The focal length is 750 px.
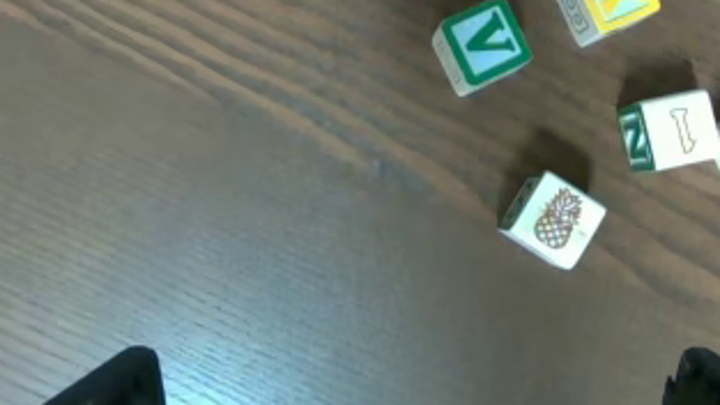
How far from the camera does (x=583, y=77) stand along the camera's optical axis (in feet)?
1.089

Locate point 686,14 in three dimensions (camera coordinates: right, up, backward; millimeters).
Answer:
(153, 88, -333)

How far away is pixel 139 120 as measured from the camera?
1.074ft

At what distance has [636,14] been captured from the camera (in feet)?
0.992

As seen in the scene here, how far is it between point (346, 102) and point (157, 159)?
8.5 centimetres

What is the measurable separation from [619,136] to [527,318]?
0.301 feet

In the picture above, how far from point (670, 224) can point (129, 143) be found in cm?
24.2

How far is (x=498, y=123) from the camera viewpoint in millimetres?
331

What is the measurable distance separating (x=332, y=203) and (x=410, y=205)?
0.034 meters

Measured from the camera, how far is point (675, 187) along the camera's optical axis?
13.13 inches

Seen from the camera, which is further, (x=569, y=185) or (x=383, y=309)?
(x=383, y=309)

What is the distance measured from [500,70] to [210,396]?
183mm

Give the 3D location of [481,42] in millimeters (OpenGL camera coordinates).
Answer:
(50, 66, -300)

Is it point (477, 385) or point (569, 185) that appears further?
point (477, 385)

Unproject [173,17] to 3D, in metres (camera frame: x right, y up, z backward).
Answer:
(-0.081, 0.082, -0.327)

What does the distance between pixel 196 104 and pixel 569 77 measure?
0.167 m

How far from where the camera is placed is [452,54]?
0.302 metres

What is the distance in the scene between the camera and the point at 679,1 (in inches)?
13.10

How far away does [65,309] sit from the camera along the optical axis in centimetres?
32.7

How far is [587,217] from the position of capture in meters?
0.302
